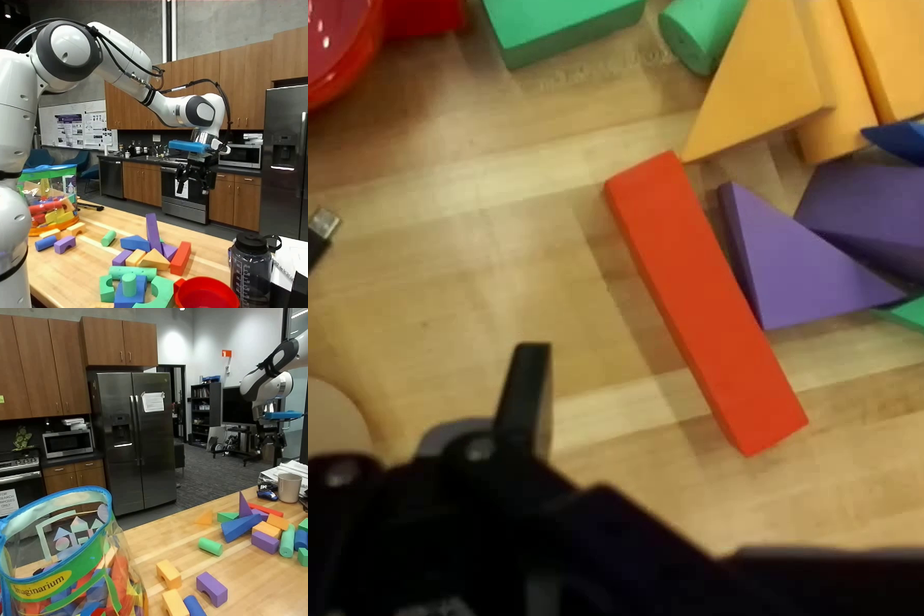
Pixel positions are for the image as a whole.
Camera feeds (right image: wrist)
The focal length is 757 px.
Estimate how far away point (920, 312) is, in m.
0.370
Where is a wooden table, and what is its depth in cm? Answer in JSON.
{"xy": [456, 241], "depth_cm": 39.3}
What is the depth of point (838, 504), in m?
0.407
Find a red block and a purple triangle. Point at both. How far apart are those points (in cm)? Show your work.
Red block: pixel (705, 301), depth ≈ 36.4 cm
Purple triangle: pixel (812, 276), depth ≈ 36.7 cm
Gap in the image plane ≈ 5.4 cm
Depth gap = 36.7 − 36.4 = 0.3 cm
Straight-line distance = √(gap in the image plane² + depth gap²) = √(5.4² + 0.3²) = 5.4 cm
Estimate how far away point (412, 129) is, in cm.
39.1
